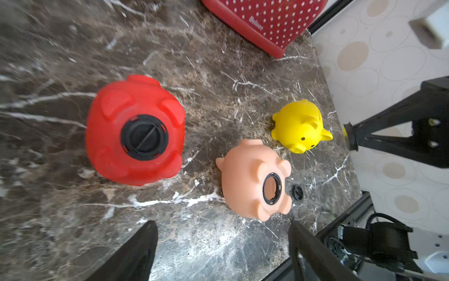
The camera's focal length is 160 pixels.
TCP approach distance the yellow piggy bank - 25.0 cm
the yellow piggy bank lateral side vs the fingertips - right
